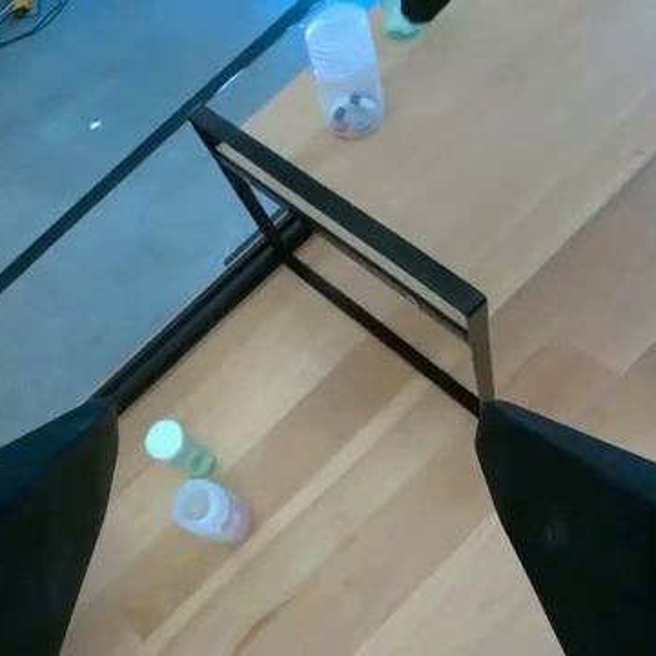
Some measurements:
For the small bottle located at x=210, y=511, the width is 1.2 inches.
